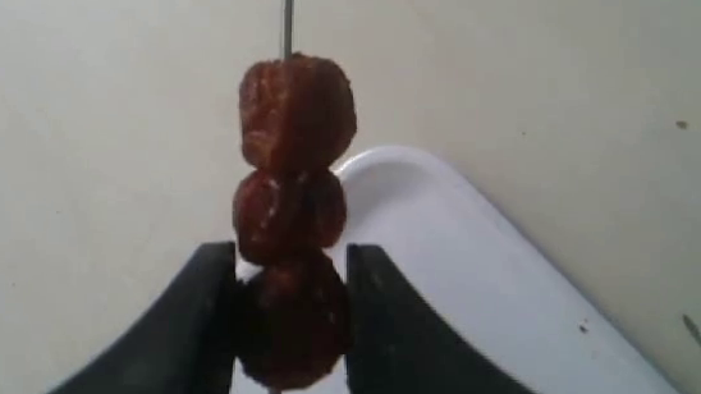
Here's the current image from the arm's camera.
**Question:** You're trying to reach the white tray near (489, 283). Move left or right?
**Answer:** Right.

**Question:** Robot self-check: advance 20 cm in gripper direction; still short of the white tray near (489, 283)? (yes/no)
**Answer:** No.

